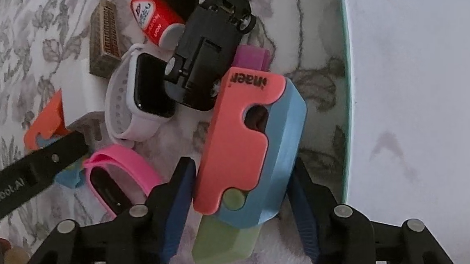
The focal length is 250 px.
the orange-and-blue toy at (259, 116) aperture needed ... 4.0 cm.
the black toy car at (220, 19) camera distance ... 13.4 cm.
